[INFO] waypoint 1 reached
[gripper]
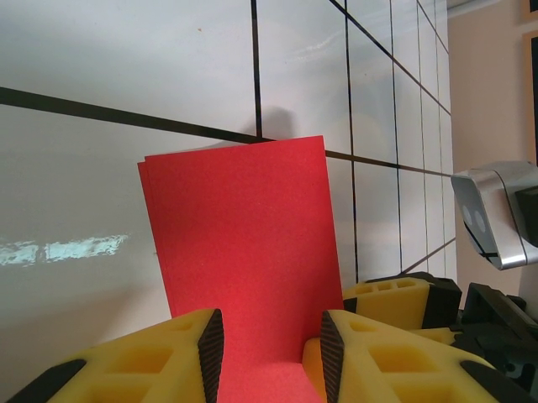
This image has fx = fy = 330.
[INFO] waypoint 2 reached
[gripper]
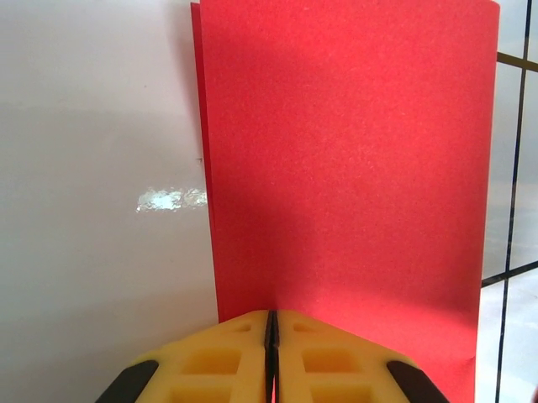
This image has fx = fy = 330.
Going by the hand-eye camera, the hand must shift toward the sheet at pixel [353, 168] up.
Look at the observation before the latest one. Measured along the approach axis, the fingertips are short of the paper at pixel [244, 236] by 4.3 centimetres.
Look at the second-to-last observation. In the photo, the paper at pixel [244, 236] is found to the left of the gripper.
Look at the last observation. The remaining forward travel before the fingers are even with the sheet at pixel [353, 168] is 2.4 centimetres.
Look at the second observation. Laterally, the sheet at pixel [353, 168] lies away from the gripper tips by 2.4 centimetres right.
